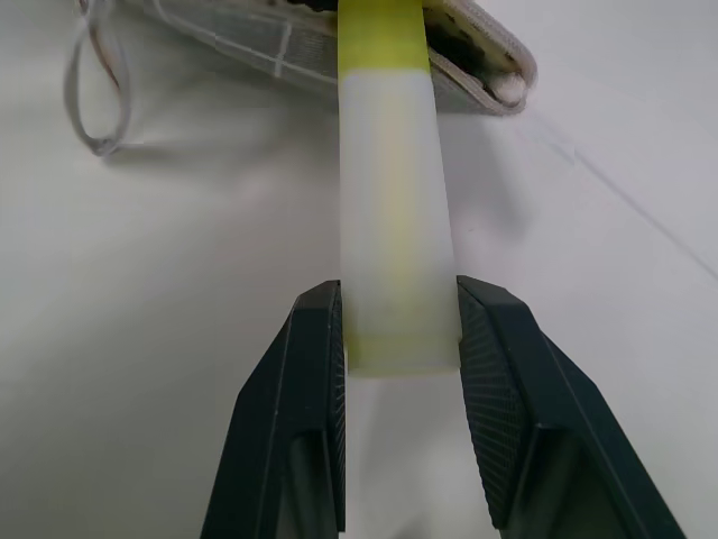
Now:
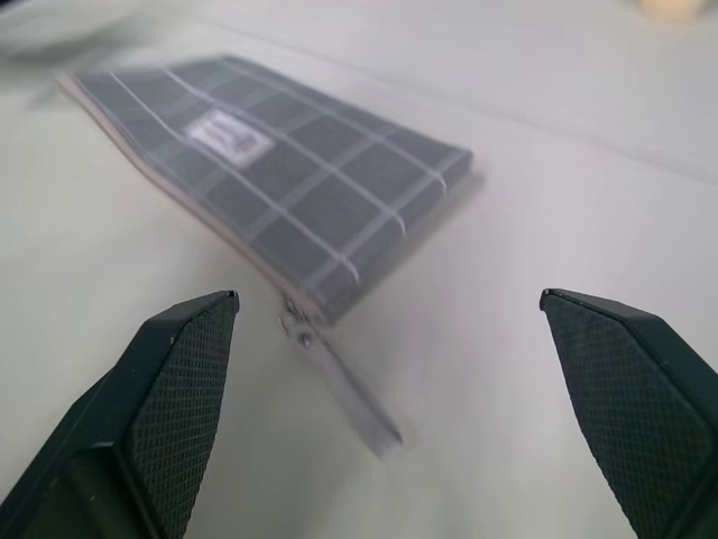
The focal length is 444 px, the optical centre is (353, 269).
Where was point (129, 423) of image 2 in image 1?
on the gripper
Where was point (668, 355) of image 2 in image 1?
on the gripper
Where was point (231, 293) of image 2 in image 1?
on the gripper
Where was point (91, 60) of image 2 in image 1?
out of view
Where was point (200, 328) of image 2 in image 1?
on the gripper
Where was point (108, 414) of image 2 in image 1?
on the gripper
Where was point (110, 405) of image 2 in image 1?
on the gripper
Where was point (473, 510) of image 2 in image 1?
out of view
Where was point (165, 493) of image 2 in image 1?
on the gripper
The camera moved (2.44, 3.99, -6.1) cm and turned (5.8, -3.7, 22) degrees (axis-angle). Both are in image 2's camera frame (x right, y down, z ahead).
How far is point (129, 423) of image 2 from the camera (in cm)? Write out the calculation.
In image 1: it moves with the camera, so can't triangulate
Estimated depth: about 5.7 cm
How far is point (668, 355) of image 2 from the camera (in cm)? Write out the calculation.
In image 1: it moves with the camera, so can't triangulate
Estimated depth: about 6.7 cm
